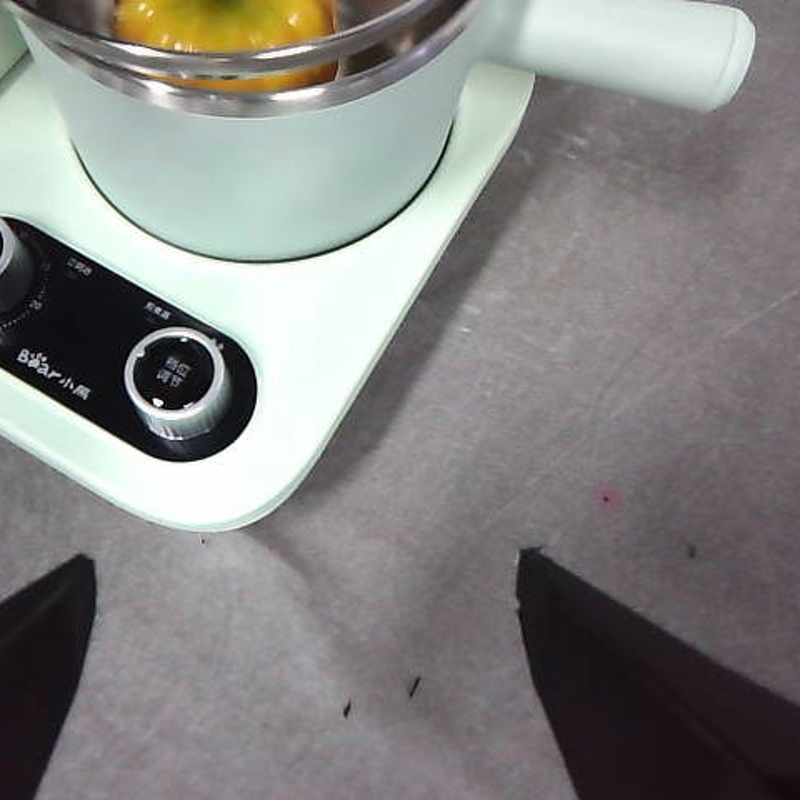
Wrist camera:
What's the left-right, up-down, front-back correction to get the jaws on the yellow pumpkin in millimetres? Return JSON. Count left and up and forward as positive.
Answer: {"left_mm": 40, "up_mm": 97, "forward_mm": 179}
